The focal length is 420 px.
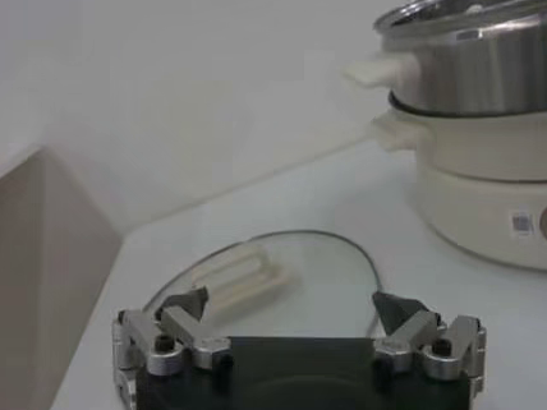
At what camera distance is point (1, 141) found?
66.6 cm

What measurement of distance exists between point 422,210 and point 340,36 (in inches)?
12.87

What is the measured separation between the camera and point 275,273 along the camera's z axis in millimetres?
421

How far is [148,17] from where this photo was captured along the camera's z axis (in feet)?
2.022

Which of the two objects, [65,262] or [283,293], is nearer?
[283,293]

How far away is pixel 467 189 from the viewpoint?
13.67 inches

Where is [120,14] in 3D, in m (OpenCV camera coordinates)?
(-0.226, -0.281, 0.611)

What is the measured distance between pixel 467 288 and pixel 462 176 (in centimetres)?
9.8

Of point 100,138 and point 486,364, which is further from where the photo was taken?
point 100,138

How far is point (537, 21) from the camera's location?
0.808 ft

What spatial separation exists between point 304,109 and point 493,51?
17.55 inches

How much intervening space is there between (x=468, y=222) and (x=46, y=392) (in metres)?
0.913

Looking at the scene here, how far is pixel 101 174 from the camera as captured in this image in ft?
2.323

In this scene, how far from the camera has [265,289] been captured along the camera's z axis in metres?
0.408

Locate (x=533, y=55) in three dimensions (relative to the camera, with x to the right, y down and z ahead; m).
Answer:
(0.162, -0.093, 0.257)

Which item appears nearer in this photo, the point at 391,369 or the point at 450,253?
the point at 391,369

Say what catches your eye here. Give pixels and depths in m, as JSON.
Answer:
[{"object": "cover", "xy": [262, 284], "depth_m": 0.412}]

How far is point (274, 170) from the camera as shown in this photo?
739mm
